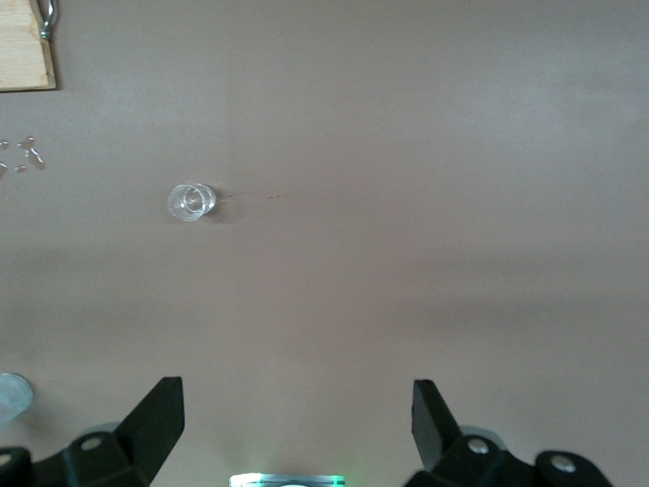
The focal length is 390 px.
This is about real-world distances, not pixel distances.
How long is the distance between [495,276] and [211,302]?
443 mm

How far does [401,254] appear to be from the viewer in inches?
23.47

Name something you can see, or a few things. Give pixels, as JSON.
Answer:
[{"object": "glass", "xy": [190, 201]}]

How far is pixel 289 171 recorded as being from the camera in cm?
56.9

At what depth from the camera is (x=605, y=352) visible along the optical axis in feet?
2.071

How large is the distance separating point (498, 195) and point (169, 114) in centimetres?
48.9

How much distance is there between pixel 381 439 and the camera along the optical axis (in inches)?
26.26

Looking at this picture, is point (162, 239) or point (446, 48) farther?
point (162, 239)

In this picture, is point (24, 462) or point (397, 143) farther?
point (397, 143)

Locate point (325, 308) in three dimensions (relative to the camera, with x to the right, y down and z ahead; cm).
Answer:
(-0.3, 9.9, 61.5)

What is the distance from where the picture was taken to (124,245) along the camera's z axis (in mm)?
594

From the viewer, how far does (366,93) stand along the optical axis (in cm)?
54.6

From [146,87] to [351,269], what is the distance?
0.392m

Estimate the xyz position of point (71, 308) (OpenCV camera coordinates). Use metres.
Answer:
(-0.405, 0.101, 0.617)

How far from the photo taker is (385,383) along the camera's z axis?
644 millimetres

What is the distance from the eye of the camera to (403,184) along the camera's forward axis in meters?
0.573

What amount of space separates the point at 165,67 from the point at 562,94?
0.555 meters

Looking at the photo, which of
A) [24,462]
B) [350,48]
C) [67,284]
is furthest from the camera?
[67,284]
